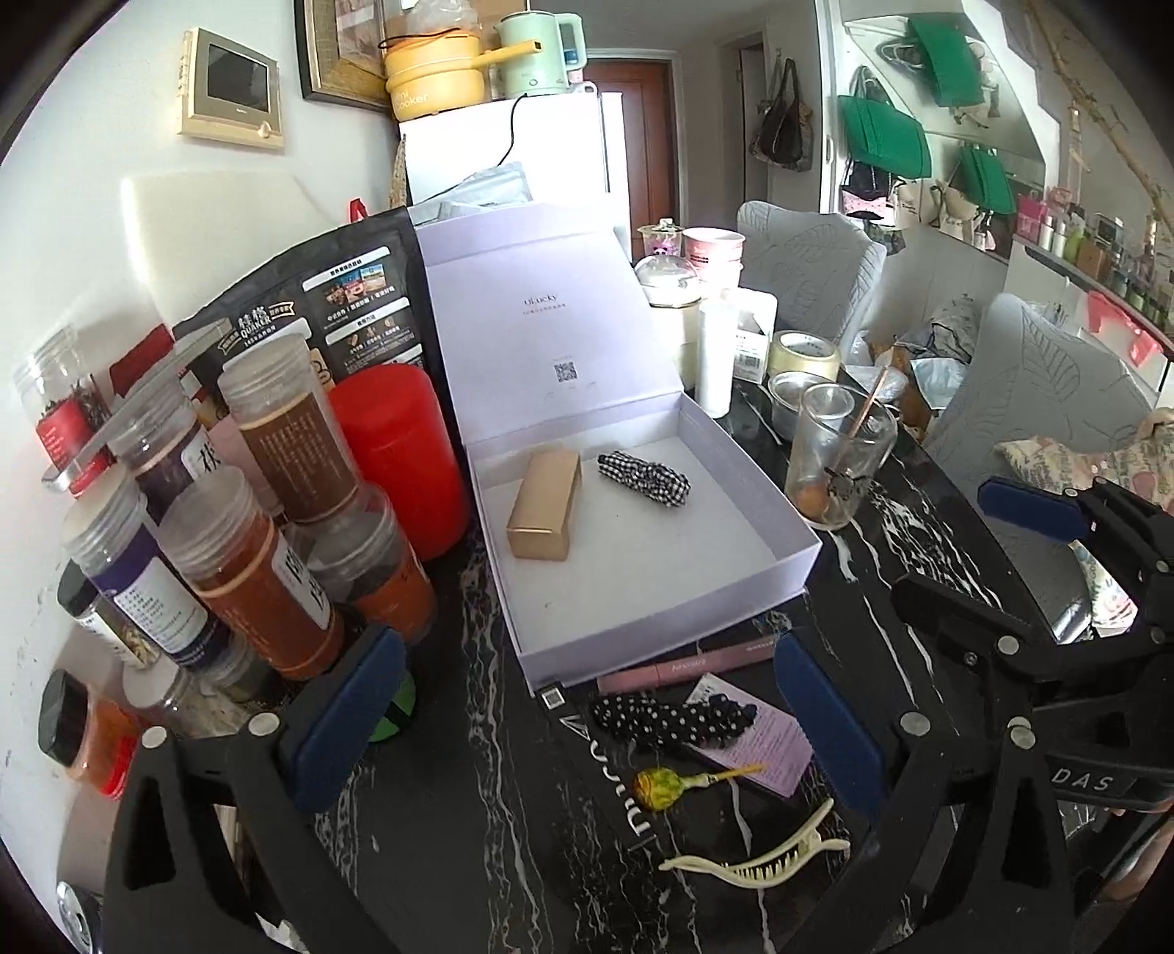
<question>If I'm looking through this camera, how far away is the black marbled table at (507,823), in inches? Roughly is fine.</question>
<answer>9</answer>
<question>Please identify which of the gold case and the lilac card is nearest the camera.</question>
<answer>lilac card</answer>
<question>Estimate depth: the dotted scrunchie at (672,721). [inches] Roughly is fine.</question>
<answer>9</answer>
<question>Width across the gold case, please. [inches] Roughly is fine.</question>
<answer>2</answer>
<question>which one is more distant the lollipop or the red canister</question>
<answer>red canister</answer>
<question>distance between the pink pen at (683,665) and the gold case at (545,503), in inches? Roughly is fine.</question>
<answer>6</answer>
